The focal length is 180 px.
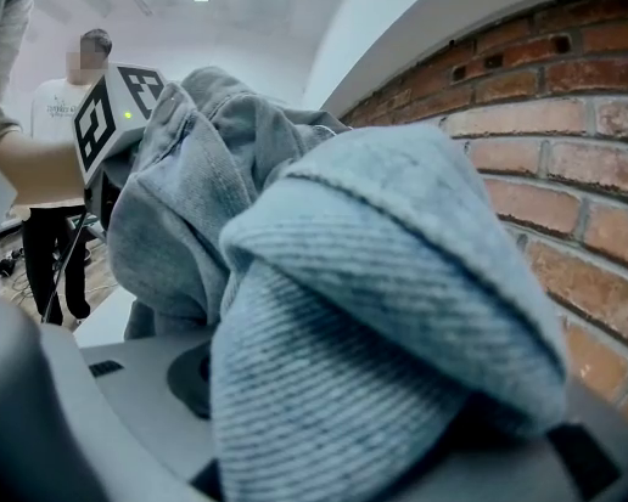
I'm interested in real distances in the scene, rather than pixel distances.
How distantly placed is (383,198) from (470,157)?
0.279 meters

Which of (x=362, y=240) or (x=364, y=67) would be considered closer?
(x=362, y=240)

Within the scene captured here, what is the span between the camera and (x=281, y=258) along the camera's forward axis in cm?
6.4

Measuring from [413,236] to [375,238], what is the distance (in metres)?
0.013

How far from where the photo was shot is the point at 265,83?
6.074 ft

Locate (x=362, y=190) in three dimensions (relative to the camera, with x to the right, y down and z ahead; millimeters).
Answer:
(17, -21, 61)

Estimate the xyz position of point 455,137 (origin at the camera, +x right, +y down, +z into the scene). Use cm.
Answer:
(23.6, -18.3, 22.0)

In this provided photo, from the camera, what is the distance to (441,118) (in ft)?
0.801

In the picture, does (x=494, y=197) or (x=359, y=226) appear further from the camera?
(x=494, y=197)

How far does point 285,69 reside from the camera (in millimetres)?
1803

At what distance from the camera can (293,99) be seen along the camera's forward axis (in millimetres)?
2015

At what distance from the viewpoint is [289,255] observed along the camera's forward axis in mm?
63

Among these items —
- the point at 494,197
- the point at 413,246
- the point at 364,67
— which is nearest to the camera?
the point at 413,246

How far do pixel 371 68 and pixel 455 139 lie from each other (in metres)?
0.310

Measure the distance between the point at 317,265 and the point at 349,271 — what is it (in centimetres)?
1.1

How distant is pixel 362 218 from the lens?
0.193ft

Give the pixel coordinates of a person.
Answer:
(57, 124)

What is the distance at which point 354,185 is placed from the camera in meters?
0.062
